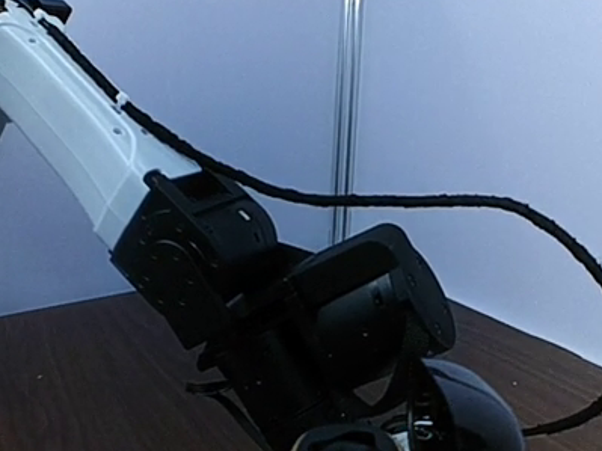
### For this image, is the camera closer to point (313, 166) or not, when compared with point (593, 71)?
No.

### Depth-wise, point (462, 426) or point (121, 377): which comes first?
Point (462, 426).

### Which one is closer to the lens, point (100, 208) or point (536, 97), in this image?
Point (100, 208).

